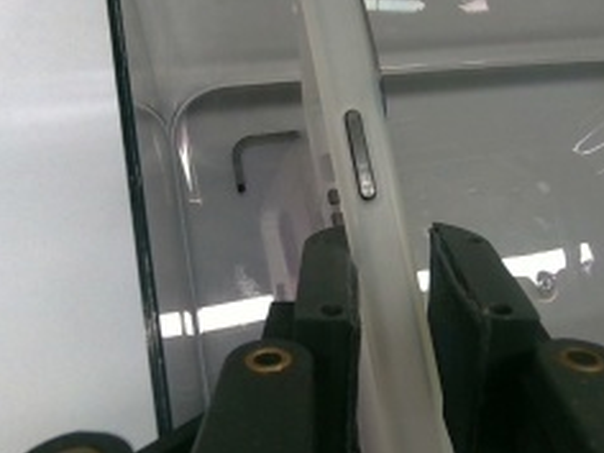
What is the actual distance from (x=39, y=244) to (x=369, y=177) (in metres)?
0.108

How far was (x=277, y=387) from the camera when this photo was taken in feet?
0.222

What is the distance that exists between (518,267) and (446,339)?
0.349 feet

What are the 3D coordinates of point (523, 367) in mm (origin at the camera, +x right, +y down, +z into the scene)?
(30, 19, 74)

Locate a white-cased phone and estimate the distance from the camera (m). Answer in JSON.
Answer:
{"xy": [357, 165], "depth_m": 0.104}

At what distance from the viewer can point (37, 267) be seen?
0.162 meters

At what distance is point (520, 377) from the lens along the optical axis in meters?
0.074

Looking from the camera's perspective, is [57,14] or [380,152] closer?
[380,152]

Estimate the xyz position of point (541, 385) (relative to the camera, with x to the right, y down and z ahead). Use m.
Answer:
(0.030, 0.020, 0.068)

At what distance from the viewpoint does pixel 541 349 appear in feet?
0.240

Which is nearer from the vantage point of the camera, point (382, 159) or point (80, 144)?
point (382, 159)

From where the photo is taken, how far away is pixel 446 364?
0.087 m

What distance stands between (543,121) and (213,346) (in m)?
0.141

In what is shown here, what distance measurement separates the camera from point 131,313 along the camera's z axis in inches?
6.35

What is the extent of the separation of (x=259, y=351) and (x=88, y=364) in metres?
0.100

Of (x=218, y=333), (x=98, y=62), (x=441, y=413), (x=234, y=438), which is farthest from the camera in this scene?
(x=98, y=62)

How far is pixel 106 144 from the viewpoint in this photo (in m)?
0.175

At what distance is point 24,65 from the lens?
179 millimetres
